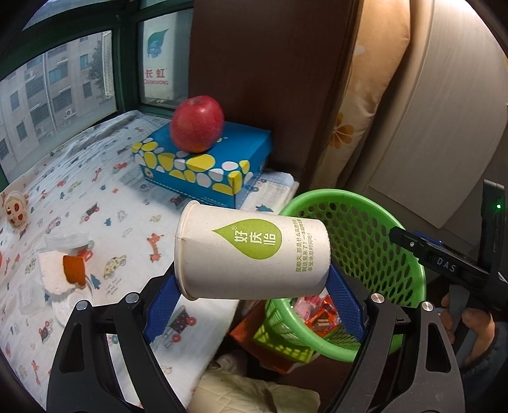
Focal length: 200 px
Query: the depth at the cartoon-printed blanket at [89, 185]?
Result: It's roughly 33.4 cm from the lens.
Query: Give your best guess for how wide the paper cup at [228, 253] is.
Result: That'd be about 5.0 cm.
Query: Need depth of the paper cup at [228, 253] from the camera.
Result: It's roughly 9.5 cm from the lens.
